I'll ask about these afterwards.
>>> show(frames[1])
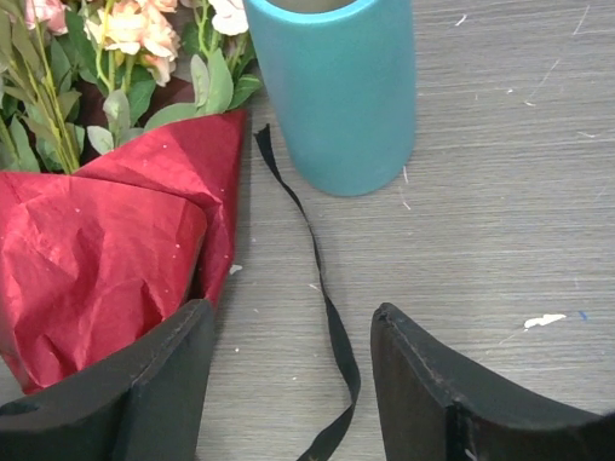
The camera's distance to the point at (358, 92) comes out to 10.3 inches.
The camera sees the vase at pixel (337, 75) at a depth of 9.6 inches.
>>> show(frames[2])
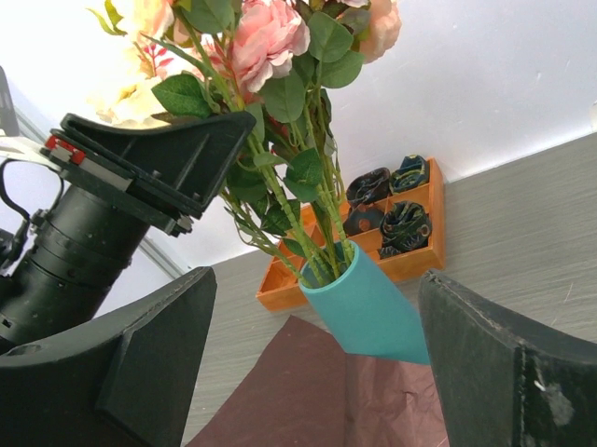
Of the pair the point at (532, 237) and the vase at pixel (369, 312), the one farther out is the point at (532, 237).
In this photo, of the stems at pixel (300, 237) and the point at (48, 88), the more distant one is the point at (48, 88).
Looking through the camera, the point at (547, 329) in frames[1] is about 14.8 inches away.
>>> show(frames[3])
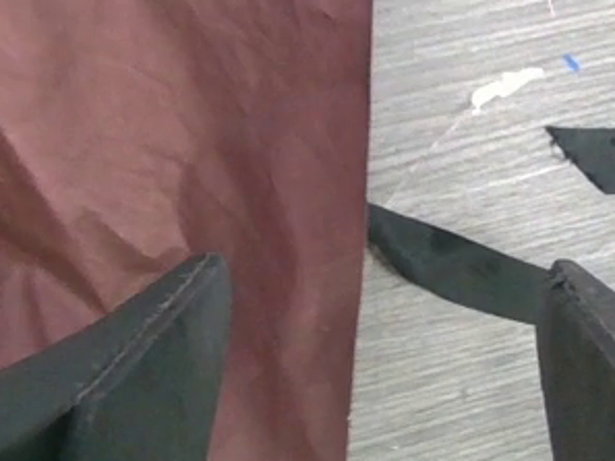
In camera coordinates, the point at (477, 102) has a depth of 12.8 inches.
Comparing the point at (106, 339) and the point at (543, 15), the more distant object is the point at (543, 15).
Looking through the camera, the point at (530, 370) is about 12.8 inches away.
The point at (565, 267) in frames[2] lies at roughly 18.8 inches from the camera.
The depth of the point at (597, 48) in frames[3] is 12.9 inches.
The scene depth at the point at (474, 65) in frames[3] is 12.8 inches.
